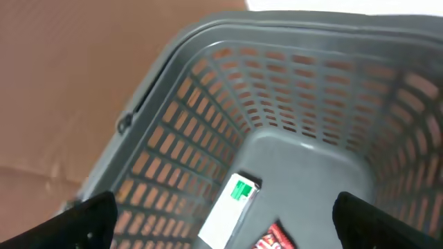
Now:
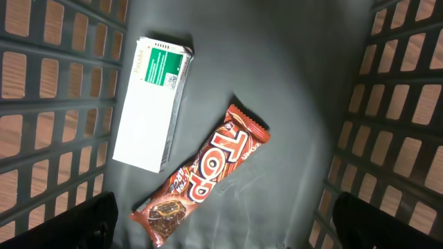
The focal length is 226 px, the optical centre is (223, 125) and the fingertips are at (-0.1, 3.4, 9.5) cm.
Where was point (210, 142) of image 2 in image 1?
[255, 245]
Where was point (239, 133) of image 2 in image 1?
[274, 243]
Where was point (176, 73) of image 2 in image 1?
[246, 196]
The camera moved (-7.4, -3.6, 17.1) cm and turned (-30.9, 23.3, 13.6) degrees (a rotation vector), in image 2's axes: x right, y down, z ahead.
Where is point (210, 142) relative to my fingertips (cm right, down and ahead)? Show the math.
Match in image 1: (255, 245)
Lens distortion: small
Without the rotation = (255, 245) rotated by (30.9, -23.3, -13.6) degrees = (173, 115)
Disparity in x = 173 - 210 = -37 px
Pixels from centre = 173 - 223 = -50 px
Depth = (focal length * move right - pixels from centre * move ahead) / disparity = (226 * (-7.4) - (-50) * 17.1) / (-37) = (-1672.4 - (-855)) / (-37) = -817.4 / (-37) = 22.1 cm
Right of the camera = (x - centre x) * depth / focal length = (210 - 223) * 22.1 / 226 = -1.3 cm
Down from the camera = (y - centre y) * depth / focal length = (142 - 125) * 22.1 / 226 = 1.7 cm
From the fingertips = (right, down, depth) - fingertips = (-1.3, 1.7, 22.1) - (-0.1, 3.4, 9.5) = (-1.2, -1.7, 12.6) cm
Between the fingers? no
